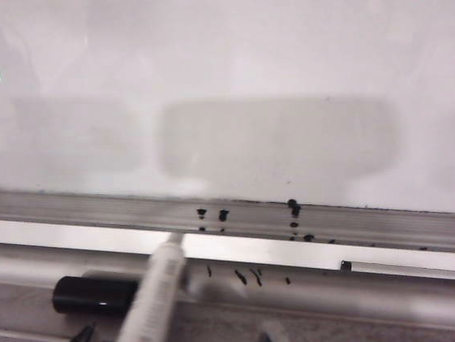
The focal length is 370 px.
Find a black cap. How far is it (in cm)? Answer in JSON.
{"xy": [95, 294], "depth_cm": 15.1}
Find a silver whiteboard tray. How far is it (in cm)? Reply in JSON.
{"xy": [399, 296], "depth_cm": 14.5}
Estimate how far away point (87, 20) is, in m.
0.113
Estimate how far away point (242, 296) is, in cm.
15.3
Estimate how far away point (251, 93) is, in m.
0.119
